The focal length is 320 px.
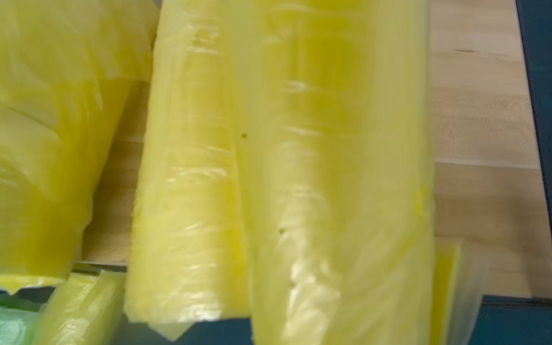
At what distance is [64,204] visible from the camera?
0.426 feet

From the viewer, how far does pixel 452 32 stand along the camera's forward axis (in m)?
0.16

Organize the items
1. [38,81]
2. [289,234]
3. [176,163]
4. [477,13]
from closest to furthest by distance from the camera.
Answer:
[289,234], [176,163], [38,81], [477,13]

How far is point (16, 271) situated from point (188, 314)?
0.06m

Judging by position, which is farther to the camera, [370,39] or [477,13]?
[477,13]

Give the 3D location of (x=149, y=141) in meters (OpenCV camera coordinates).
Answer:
(-0.040, -0.010, 0.114)

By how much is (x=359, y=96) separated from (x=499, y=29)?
15.0cm

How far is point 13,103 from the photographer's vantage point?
122 mm

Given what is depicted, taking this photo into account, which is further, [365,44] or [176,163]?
[176,163]

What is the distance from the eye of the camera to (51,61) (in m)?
0.13

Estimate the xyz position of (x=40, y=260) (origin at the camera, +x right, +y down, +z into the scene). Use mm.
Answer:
(-75, 27, 118)

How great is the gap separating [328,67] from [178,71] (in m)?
0.07

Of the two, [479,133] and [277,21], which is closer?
[277,21]

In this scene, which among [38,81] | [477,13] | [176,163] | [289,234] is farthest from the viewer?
[477,13]

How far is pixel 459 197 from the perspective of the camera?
0.425 feet

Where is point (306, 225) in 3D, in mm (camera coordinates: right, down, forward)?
(6, 10, 61)

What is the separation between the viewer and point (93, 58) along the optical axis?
14.5 cm

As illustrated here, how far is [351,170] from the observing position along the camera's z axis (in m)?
0.06

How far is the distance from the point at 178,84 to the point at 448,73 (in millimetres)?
128

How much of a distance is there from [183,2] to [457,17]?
0.461 ft

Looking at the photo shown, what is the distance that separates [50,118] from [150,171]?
0.05 meters

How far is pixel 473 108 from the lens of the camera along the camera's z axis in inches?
5.62

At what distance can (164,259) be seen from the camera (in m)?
0.10
